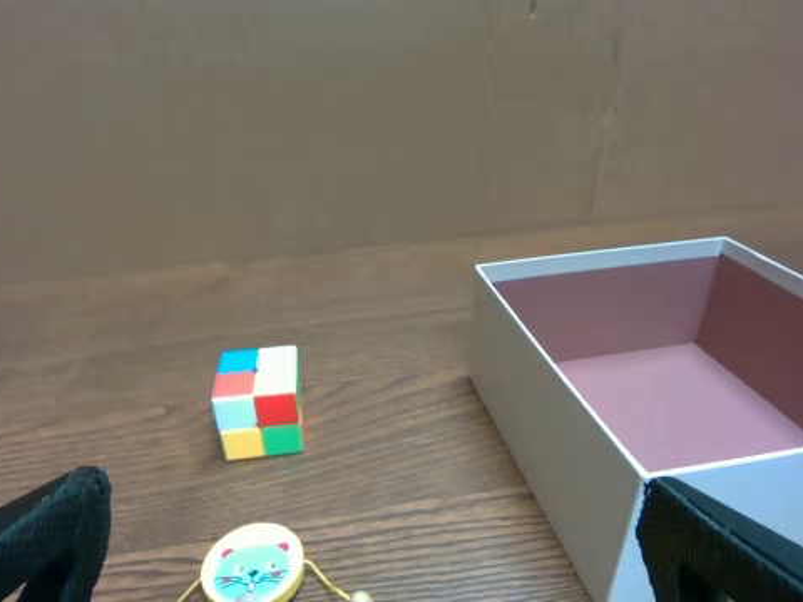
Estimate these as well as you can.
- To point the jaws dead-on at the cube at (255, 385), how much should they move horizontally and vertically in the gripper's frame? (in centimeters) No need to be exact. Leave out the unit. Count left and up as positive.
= (7, -11)
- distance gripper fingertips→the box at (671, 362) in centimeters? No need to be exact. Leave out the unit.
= 39
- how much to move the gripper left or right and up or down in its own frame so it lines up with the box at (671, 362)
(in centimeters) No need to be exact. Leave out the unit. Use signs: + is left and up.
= (-22, -15)
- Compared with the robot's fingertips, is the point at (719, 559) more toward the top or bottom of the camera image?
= bottom
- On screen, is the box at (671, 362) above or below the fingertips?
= above
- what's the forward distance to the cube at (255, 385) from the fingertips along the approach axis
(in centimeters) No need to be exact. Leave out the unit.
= 20
